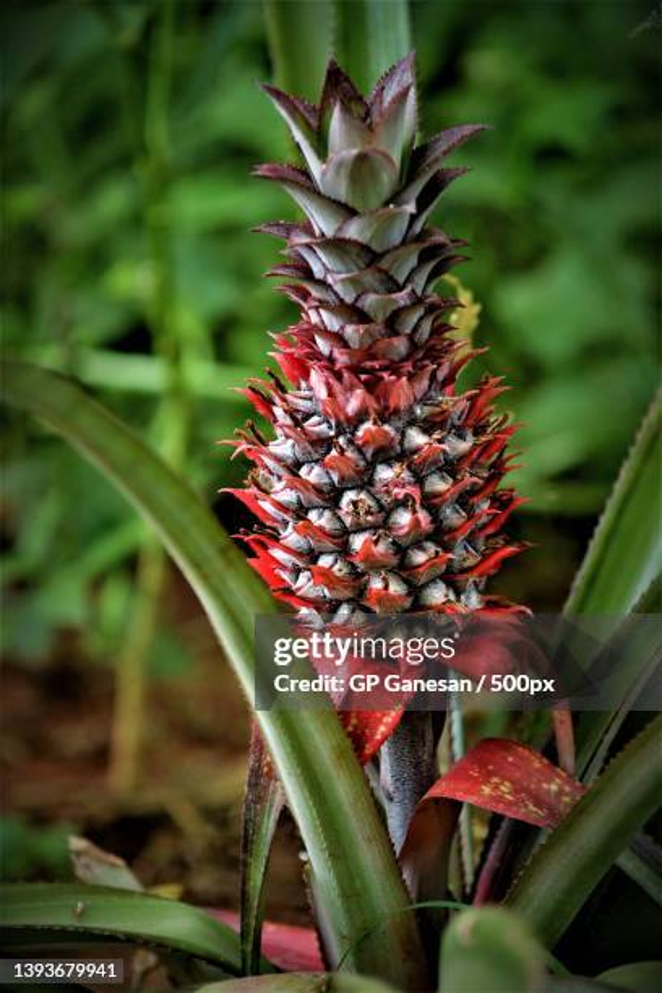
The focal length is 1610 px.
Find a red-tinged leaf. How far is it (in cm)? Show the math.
Location: (510, 782)
Edges: (442, 776), (581, 794)
Span in the image = √((581 - 442)² + (794 - 776)²) = 140 px
Real span ≈ 4.5 cm
Depth = focal length × real span / span in the image = 1610 × 4.5 / 140 = 51.8 cm
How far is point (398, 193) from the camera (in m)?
0.487
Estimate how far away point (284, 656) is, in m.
0.520
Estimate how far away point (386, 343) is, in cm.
48.8
